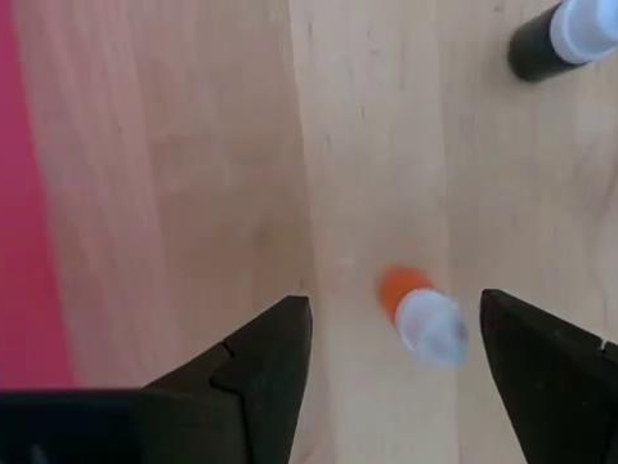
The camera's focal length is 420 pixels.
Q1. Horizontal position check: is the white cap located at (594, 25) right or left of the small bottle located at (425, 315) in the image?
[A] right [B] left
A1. A

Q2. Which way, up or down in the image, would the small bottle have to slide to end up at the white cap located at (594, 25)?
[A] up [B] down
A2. A

